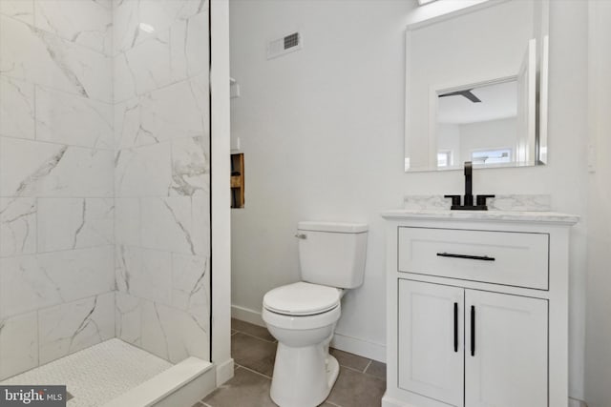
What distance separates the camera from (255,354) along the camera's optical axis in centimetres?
192

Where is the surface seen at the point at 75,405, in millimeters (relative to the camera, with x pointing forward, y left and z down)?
(1355, 1042, 918)

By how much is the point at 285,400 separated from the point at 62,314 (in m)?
1.40

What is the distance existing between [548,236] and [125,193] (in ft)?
7.26

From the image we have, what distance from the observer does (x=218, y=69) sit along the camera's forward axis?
1574 mm

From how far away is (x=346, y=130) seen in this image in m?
1.93

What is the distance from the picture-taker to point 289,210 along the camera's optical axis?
219 centimetres

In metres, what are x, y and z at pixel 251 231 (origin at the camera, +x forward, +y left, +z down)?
(2.40, 0.43, 0.22)

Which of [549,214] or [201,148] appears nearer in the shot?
[549,214]

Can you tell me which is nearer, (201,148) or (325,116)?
(201,148)

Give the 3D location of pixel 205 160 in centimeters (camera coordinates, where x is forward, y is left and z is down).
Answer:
(155, 52, -22)

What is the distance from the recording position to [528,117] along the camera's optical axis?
146cm

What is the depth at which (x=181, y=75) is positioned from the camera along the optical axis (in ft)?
5.34

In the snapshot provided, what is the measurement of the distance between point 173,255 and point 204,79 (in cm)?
97

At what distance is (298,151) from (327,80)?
0.51 m

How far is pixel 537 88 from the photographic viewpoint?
4.71 feet

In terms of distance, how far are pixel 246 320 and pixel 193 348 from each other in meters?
0.83

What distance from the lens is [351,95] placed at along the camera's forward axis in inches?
75.0

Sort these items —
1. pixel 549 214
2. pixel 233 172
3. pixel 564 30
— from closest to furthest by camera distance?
pixel 549 214 < pixel 564 30 < pixel 233 172

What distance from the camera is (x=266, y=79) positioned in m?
2.27

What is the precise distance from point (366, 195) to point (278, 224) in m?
0.73

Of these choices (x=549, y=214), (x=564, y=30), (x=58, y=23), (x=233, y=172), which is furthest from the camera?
(x=233, y=172)

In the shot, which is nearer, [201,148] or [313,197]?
[201,148]
